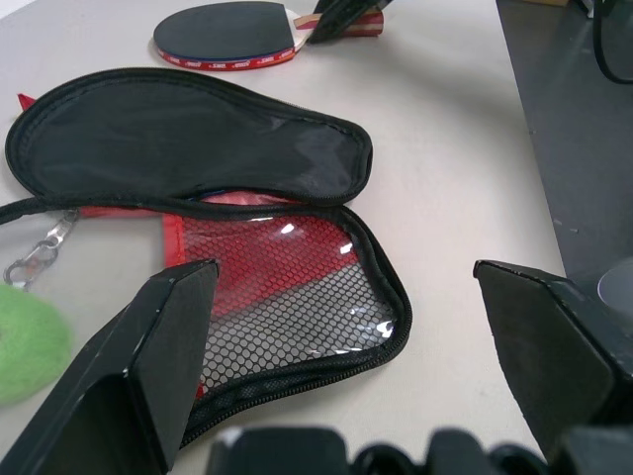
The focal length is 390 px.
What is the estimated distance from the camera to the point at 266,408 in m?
0.176

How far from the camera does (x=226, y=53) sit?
0.378 meters

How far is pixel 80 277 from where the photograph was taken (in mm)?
215

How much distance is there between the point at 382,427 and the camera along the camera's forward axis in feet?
0.560

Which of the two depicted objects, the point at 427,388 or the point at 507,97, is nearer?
the point at 427,388

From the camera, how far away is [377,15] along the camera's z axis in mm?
413

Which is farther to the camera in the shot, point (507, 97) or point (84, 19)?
point (84, 19)

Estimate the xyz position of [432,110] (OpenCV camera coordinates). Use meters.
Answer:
(0.099, -0.110, 0.330)

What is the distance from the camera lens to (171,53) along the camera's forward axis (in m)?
0.383

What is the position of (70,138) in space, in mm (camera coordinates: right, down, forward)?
(-182, -75, 284)

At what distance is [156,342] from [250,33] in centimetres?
42.1

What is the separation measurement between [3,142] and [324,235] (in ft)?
0.865

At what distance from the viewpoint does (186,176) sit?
10.26 inches

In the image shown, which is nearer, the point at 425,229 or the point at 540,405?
the point at 540,405

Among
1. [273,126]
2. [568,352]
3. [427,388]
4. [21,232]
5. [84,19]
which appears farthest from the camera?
[84,19]

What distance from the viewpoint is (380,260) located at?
22.2 centimetres

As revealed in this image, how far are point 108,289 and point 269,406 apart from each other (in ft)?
0.361

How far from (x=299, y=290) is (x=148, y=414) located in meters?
0.150

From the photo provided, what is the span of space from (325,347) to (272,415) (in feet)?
0.126

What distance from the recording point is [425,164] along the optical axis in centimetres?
28.6

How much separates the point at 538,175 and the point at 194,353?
0.918ft

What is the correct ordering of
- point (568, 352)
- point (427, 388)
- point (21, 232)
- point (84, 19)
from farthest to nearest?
1. point (84, 19)
2. point (21, 232)
3. point (427, 388)
4. point (568, 352)

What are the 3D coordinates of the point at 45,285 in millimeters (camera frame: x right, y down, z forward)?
(-149, 26, 211)
